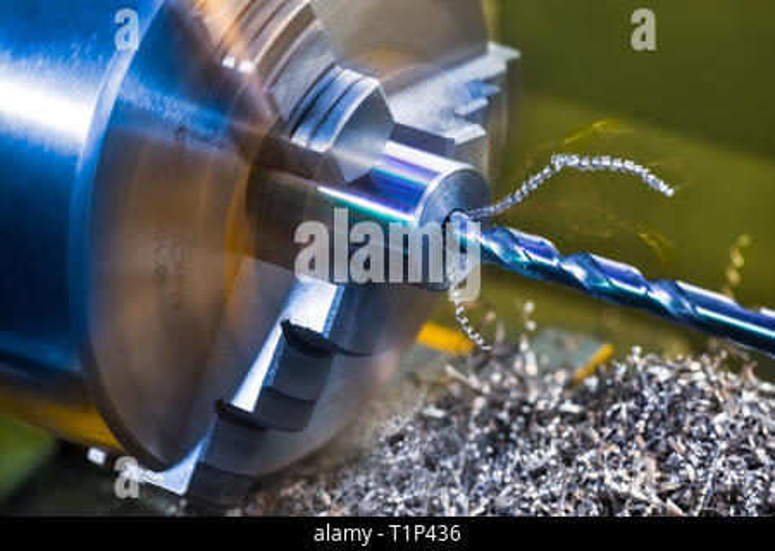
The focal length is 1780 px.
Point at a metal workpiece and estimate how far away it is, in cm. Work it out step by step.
Pixel: (369, 202)
Edge pixels: (252, 224), (489, 195)
Apparent span = √((489 - 252)² + (224 - 195)²) = 239 px
True span ≈ 7.3 cm
Distance from the camera = focal length × true span / apparent span = 1780 × 7.3 / 239 = 54.4 cm
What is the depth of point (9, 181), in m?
0.51
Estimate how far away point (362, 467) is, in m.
0.62
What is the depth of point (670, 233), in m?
0.55
